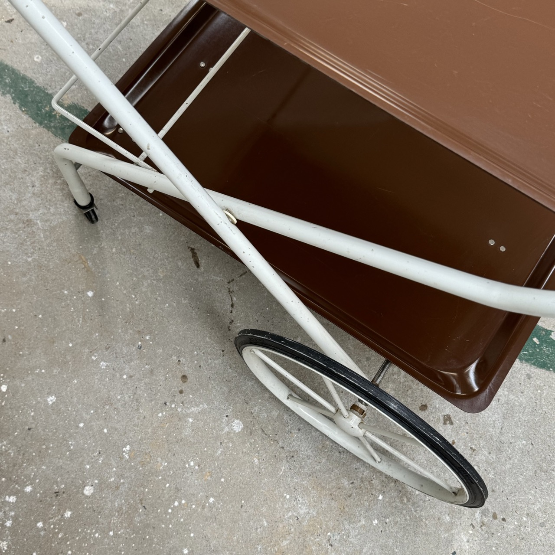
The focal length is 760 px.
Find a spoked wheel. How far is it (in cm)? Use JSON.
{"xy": [362, 418], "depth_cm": 77.9}
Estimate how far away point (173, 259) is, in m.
0.936
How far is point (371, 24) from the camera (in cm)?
57.5
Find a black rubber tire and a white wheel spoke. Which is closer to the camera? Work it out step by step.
Black rubber tire: at (372, 400), depth ≈ 69.4 cm
White wheel spoke: at (410, 463), depth ≈ 82.6 cm
Comparison: 69.4 < 82.6
Answer: black rubber tire
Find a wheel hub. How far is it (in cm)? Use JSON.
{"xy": [351, 420], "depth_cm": 78.2}
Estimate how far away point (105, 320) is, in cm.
90.4
